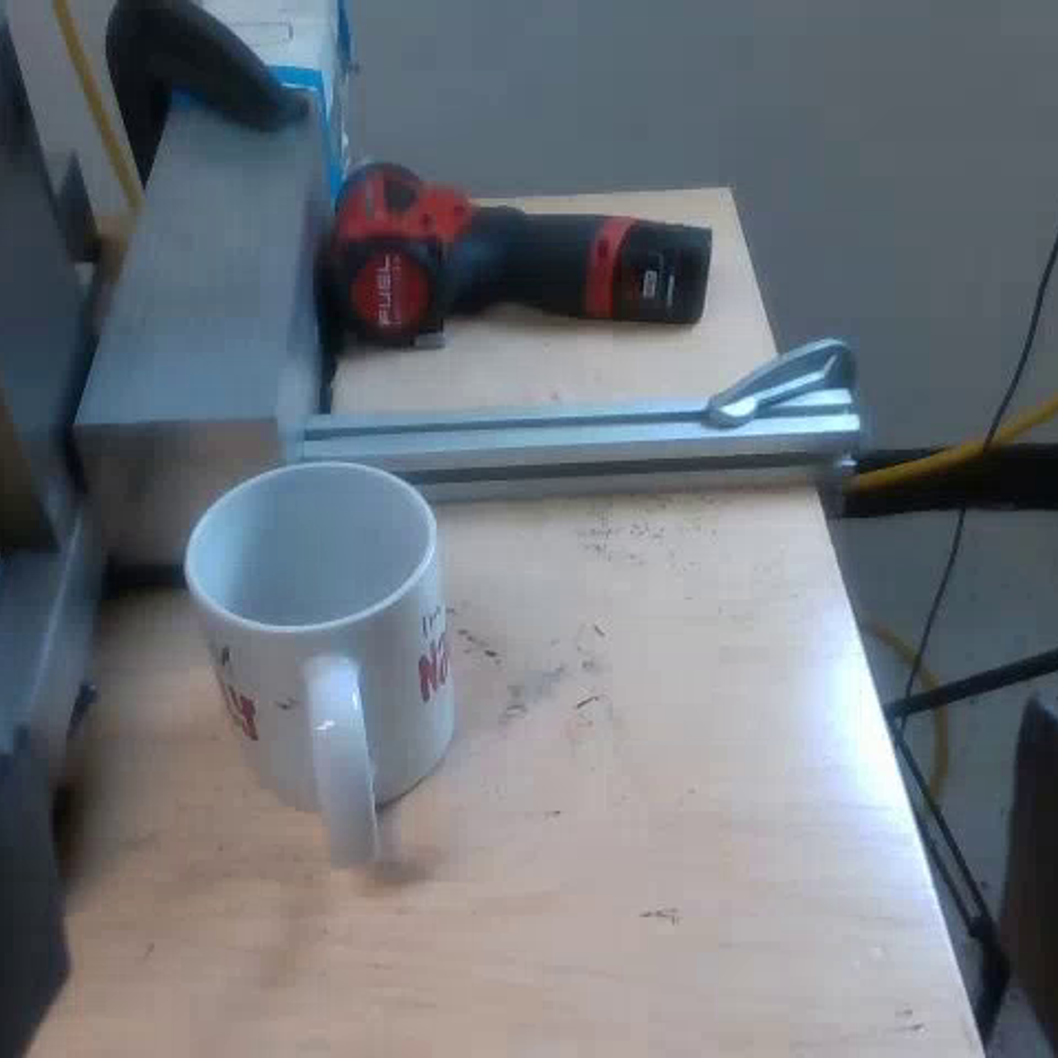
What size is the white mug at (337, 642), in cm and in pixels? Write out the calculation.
Actual span ~ 11.9 cm
Endpoints: (286, 469), (384, 800)
Span in pixels = sqrt((384 - 286)**2 + (800 - 469)**2) = 345 px
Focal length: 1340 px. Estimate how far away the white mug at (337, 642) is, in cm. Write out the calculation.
Depth = focal length * actual span / span in pixels = 1340 * 11.9 / 345 = 46.2 cm
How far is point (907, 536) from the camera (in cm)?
172.6
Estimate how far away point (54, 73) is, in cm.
112.0
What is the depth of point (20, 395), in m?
0.455
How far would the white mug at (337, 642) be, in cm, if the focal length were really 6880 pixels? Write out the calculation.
Depth = focal length * actual span / span in pixels = 6880 * 11.9 / 345 = 237.3 cm
